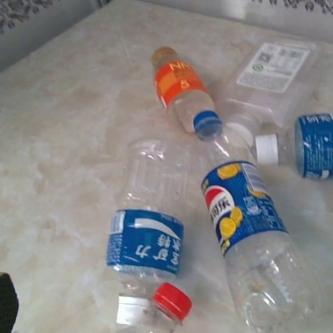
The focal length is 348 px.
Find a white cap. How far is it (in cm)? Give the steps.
Pixel: (267, 149)
Opposite edges: (266, 135), (268, 163)
Apparent size = √((268 − 266)² + (163 − 135)²) = 28 px
True size ≈ 2.8 cm
Depth = focal length × true size ÷ apparent size = 348 × 2.8 ÷ 28 = 34.8 cm
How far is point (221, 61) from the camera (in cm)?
52.5
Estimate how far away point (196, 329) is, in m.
0.283
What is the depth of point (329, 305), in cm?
27.6
